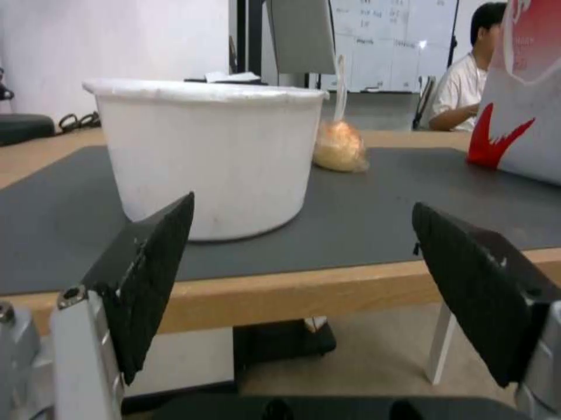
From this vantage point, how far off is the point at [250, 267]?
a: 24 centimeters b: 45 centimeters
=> a
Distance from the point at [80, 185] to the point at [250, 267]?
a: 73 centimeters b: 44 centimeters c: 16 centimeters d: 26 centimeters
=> d
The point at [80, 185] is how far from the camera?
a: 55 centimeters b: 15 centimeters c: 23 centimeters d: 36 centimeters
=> d
